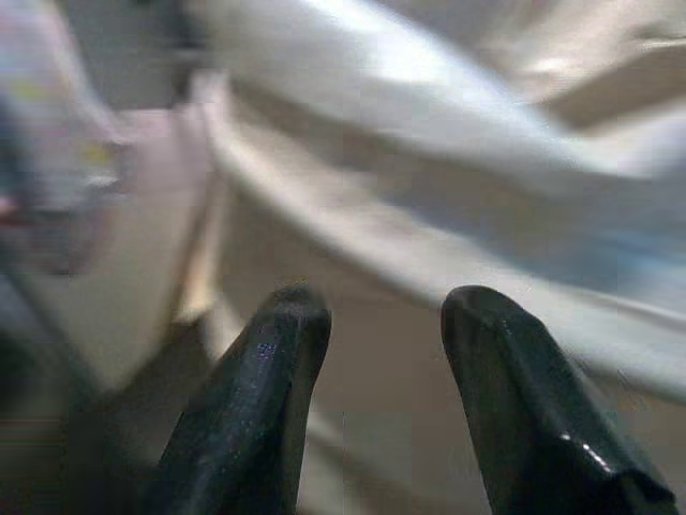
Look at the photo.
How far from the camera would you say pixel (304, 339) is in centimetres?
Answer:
7.4 centimeters.
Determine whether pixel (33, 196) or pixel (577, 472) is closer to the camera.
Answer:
Pixel (577, 472).
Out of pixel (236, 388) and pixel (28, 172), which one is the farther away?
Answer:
Pixel (28, 172).
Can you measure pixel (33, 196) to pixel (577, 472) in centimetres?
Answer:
51.7 centimeters.
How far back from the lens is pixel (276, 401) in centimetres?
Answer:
6.2 centimeters.
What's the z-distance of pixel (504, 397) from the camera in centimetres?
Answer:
6.9 centimeters.
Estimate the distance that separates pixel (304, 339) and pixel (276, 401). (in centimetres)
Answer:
1.4 centimeters.
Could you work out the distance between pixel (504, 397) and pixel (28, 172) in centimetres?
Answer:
49.3 centimeters.
